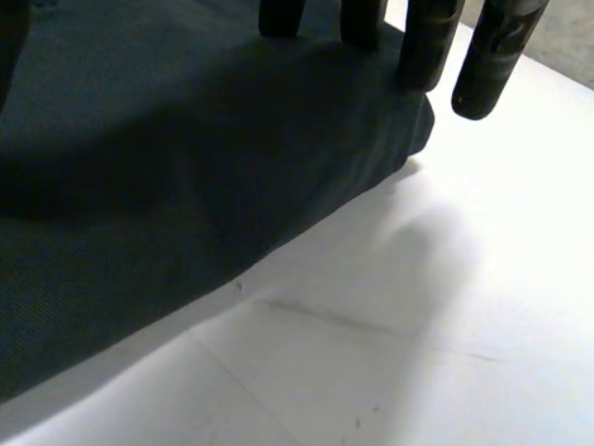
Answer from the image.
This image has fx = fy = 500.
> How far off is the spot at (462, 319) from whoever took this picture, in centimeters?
17.2 centimeters
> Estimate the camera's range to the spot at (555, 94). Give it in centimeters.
45.2 centimeters
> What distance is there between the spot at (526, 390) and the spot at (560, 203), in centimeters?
14.5 centimeters
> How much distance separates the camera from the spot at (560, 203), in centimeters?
27.0 centimeters
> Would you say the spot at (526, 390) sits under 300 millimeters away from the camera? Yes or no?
yes
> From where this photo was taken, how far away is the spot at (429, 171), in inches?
9.7 inches
